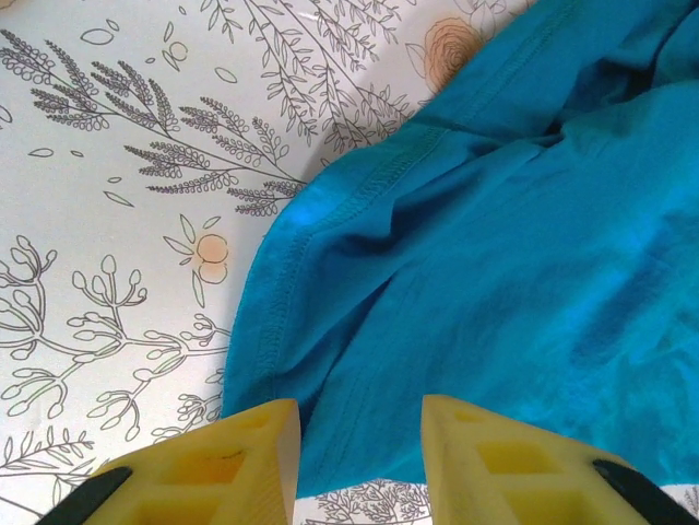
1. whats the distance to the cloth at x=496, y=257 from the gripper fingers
132 millimeters
